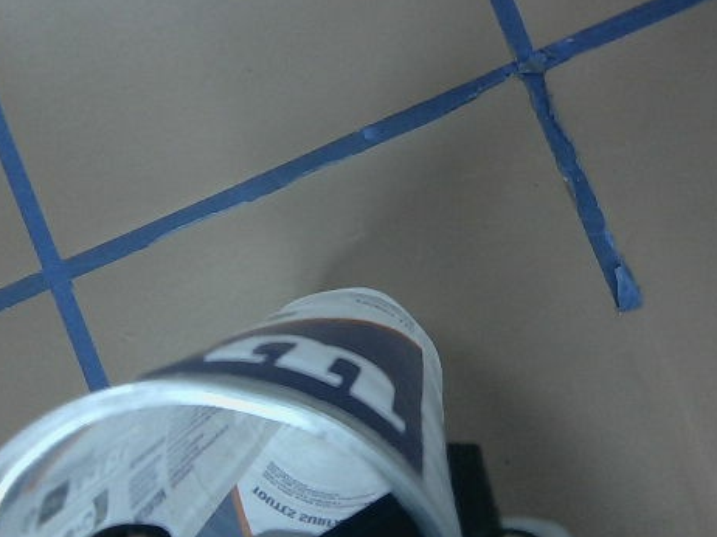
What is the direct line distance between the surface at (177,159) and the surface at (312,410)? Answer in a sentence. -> The direct distance between the surface at (177,159) and the surface at (312,410) works out to 239 millimetres.
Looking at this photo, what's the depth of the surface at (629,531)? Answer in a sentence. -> Measured from the camera, the surface at (629,531) is 324 millimetres away.
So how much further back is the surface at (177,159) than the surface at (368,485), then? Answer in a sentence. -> Taking the surface at (368,485) as the reference, the surface at (177,159) is farther away by 127 millimetres.
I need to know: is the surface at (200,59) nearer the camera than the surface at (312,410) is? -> nope
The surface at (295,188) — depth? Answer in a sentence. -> The distance from the camera to the surface at (295,188) is 337 millimetres.
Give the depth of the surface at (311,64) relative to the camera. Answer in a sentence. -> The depth of the surface at (311,64) is 333 millimetres.
